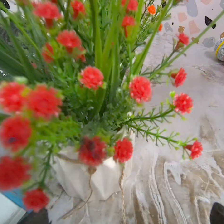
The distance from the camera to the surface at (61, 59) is 8.2 centimetres.
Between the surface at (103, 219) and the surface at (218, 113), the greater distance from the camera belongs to the surface at (218, 113).
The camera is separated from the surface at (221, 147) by 20.6 centimetres.
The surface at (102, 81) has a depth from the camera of 7.0 centimetres.
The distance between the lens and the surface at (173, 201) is 16.1 centimetres.
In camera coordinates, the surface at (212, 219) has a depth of 8.3 centimetres.
